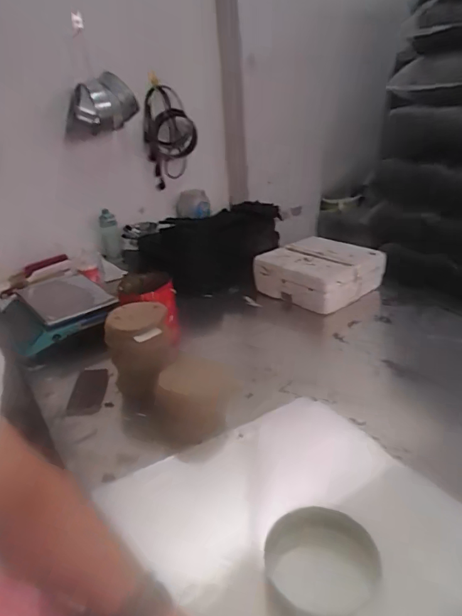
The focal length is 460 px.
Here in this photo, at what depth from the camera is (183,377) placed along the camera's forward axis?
1.078 meters

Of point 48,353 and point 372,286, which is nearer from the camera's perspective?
point 48,353

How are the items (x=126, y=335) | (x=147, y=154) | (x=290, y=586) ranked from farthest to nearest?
(x=147, y=154) > (x=126, y=335) > (x=290, y=586)

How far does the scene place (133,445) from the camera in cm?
100.7

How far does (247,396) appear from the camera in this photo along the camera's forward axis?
1123 millimetres

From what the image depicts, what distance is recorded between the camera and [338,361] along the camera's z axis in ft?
4.028

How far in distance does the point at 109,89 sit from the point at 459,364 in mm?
1485

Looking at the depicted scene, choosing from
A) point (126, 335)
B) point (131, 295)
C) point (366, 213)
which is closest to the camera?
point (126, 335)

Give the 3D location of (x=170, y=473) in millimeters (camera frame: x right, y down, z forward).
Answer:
(-122, 334, 926)

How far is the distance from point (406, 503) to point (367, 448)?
125mm

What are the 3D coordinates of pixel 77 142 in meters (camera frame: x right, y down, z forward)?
(-0.603, -0.650, 1.809)

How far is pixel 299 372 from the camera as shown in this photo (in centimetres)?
119.8

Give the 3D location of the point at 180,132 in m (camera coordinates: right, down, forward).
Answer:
(-0.212, -0.736, 1.933)

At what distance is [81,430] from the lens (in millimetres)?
1034

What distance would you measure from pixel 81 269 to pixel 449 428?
1248 millimetres

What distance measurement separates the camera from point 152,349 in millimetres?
1087

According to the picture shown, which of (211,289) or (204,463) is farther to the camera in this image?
(211,289)

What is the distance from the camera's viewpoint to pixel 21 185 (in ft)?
6.026

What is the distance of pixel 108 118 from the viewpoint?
1.719m

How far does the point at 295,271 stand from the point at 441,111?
2.872 feet

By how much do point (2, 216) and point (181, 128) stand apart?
79.9cm

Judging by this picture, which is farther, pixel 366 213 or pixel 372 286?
pixel 366 213

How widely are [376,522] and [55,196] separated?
1658 mm
